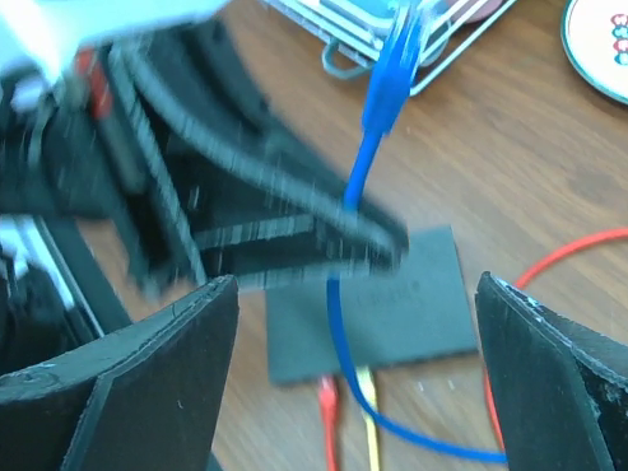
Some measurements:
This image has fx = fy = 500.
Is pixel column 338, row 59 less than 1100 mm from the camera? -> Yep.
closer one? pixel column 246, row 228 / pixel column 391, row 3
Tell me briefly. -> Looks like pixel column 246, row 228.
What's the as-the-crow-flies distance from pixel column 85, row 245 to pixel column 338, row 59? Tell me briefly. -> Roughly 326 mm.
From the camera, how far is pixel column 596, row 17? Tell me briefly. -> Estimated at 447 mm.
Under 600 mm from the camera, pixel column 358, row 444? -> Yep.
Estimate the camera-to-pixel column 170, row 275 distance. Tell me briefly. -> Maybe 201 mm.
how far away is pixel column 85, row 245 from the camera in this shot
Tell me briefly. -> Roughly 538 mm from the viewpoint.
